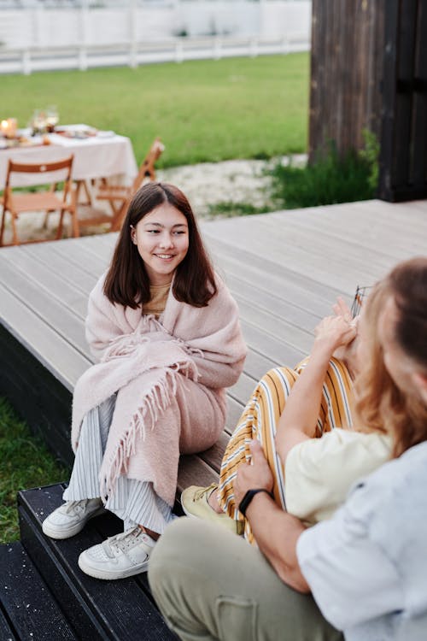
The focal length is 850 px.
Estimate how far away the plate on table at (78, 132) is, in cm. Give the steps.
Edges: (54, 131), (98, 131)
Real size: about 35.1 cm
Apparent size = 98 - 54 = 44 px
Depth = focal length * real size / apparent size = 850 * 35.1 / 44 = 678.1 cm
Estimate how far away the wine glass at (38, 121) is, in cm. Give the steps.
Edges: (37, 109), (39, 134)
Real size: about 19.0 cm
Apparent size = sqrt((39 - 37)^2 + (134 - 109)^2) = 25 px
Depth = focal length * real size / apparent size = 850 * 19.0 / 25 = 646.0 cm
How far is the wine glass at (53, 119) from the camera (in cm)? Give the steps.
Edges: (51, 106), (54, 131)
Real size: about 20.7 cm
Apparent size = sqrt((54 - 51)^2 + (131 - 106)^2) = 25 px
Depth = focal length * real size / apparent size = 850 * 20.7 / 25 = 703.8 cm
